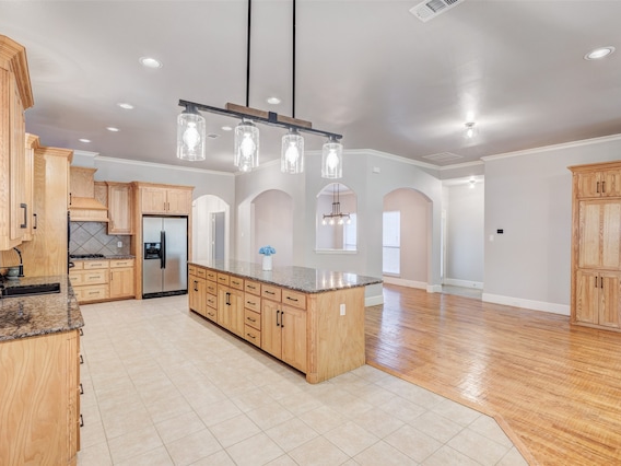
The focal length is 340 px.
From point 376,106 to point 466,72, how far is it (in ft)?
3.54

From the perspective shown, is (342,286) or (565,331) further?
(565,331)

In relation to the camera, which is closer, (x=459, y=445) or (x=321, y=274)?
(x=459, y=445)

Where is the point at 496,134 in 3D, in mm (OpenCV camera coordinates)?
(2747, -1459, 4983)

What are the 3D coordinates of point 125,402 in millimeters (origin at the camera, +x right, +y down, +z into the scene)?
(-1525, 1390, 2794)

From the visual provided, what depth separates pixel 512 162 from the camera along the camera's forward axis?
6214 millimetres

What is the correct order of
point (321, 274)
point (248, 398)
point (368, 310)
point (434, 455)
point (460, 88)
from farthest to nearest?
1. point (368, 310)
2. point (321, 274)
3. point (460, 88)
4. point (248, 398)
5. point (434, 455)

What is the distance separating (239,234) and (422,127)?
5237 mm

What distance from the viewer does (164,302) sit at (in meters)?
6.40

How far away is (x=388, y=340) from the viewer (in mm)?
4282

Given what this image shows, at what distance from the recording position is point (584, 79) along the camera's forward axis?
321 cm

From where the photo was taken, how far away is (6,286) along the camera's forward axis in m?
3.24

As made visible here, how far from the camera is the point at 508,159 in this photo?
626 cm

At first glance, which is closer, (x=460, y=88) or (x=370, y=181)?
(x=460, y=88)

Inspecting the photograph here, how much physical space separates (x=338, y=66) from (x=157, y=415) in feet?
10.5

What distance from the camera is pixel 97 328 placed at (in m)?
4.72

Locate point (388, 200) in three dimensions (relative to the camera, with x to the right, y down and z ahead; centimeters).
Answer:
(211, -87, 912)

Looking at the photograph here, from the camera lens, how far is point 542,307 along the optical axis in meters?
5.85

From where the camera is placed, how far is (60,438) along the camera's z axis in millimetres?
1870

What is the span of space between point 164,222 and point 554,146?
284 inches

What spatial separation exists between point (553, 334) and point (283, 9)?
16.7 feet

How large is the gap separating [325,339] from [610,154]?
17.5ft

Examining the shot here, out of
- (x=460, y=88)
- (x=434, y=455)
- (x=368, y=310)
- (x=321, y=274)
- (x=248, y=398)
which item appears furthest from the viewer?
(x=368, y=310)
